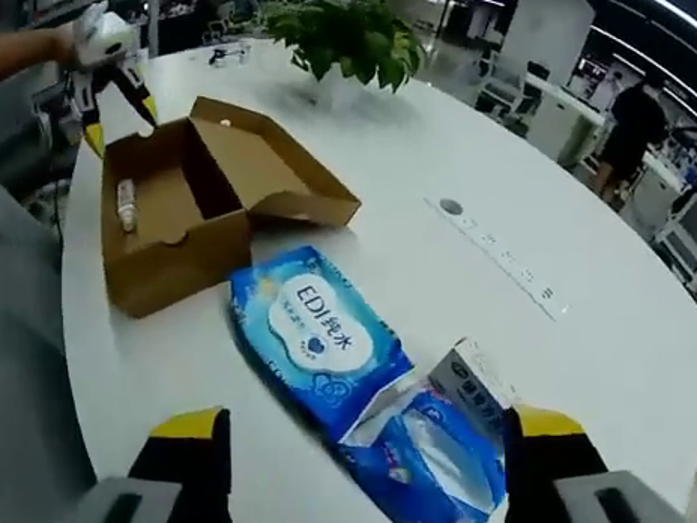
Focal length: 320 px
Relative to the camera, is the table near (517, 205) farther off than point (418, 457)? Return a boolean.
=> True
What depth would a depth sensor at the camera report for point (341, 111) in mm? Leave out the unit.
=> 725
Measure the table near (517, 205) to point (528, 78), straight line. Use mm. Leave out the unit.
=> 2940
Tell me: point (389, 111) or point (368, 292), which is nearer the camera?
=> point (368, 292)
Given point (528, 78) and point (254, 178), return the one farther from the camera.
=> point (528, 78)
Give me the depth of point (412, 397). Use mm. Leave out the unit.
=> 235
